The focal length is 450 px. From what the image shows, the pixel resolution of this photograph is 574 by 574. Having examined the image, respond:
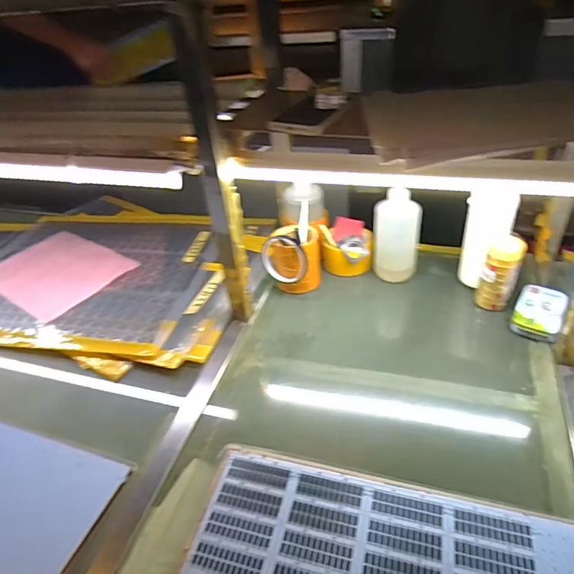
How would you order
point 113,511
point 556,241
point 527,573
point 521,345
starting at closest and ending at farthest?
point 527,573
point 113,511
point 521,345
point 556,241

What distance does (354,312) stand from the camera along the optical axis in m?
0.808

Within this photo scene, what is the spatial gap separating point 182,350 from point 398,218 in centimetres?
42.3

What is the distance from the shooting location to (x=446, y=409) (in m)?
0.592

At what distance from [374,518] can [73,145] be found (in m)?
1.708

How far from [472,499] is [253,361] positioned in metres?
0.350

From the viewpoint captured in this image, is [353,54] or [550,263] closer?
[550,263]

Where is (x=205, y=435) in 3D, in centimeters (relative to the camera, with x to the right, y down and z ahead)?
(-10.9, 20.0, 60.0)

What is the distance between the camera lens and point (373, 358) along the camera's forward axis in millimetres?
681

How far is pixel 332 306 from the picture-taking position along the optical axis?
0.822m

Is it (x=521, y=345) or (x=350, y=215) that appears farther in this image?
(x=350, y=215)

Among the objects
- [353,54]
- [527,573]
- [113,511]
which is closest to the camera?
[527,573]

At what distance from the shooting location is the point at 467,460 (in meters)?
0.545

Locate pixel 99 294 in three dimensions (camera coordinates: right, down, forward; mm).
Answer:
(-349, 15, 829)

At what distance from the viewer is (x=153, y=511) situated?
1.700ft

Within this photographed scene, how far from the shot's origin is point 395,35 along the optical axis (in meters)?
1.302

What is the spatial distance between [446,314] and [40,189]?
3.622 ft

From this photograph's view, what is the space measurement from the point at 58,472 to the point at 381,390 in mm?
515

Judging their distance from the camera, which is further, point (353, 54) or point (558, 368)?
point (353, 54)

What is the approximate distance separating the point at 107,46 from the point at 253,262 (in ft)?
3.393

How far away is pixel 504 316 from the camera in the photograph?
2.370ft

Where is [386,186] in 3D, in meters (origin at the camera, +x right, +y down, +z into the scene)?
(0.165, -0.166, 0.740)

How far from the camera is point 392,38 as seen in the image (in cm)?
130.9
